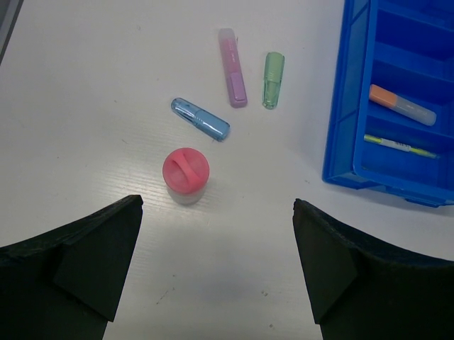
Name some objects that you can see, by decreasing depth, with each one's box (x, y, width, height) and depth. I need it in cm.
blue plastic tray: [323, 0, 131, 207]; 44.5 cm
orange highlighter: [370, 84, 66, 42]; 40.8 cm
yellow pen: [364, 135, 74, 24]; 40.5 cm
green highlighter: [262, 52, 22, 58]; 40.2 cm
pink highlighter: [218, 28, 30, 80]; 39.1 cm
blue highlighter: [171, 98, 59, 44]; 36.9 cm
pink capped bottle: [162, 148, 47, 57]; 23.8 cm

